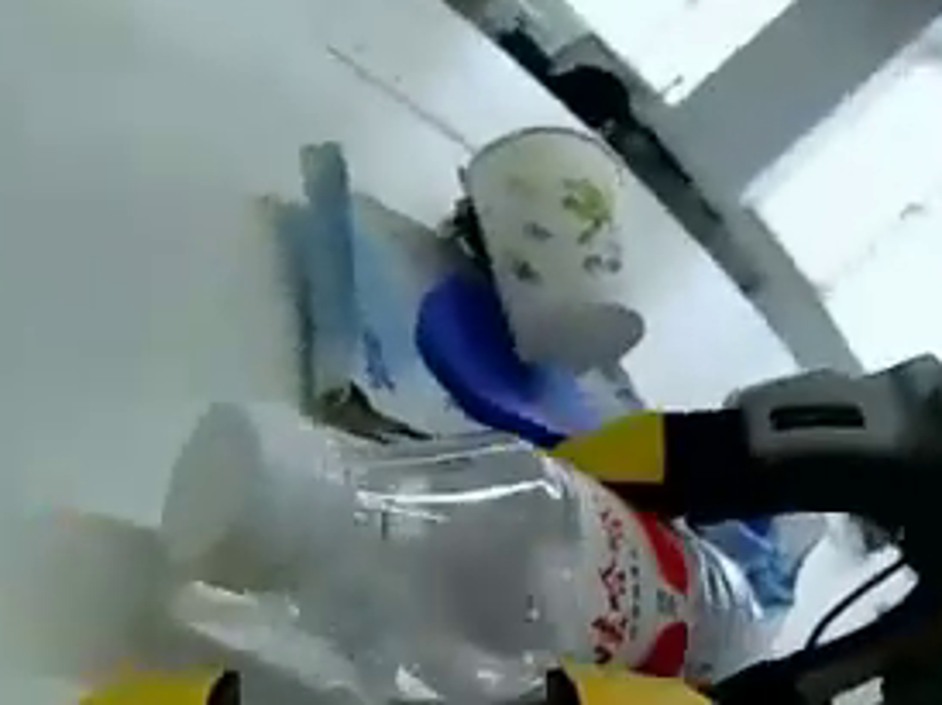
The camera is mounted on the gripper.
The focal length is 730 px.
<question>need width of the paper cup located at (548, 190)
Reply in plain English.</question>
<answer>The paper cup located at (548, 190) is approximately 5.3 cm in width.</answer>
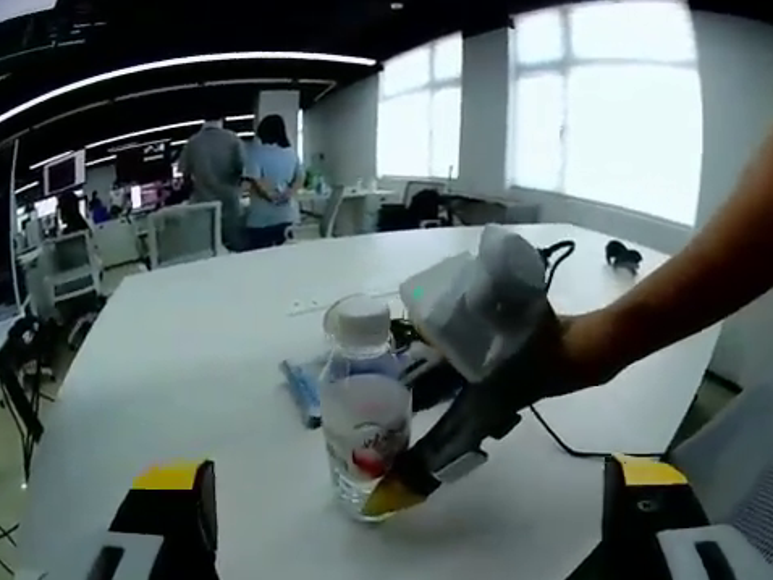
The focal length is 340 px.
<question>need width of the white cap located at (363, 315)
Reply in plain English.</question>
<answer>The white cap located at (363, 315) is approximately 2.9 cm in width.</answer>
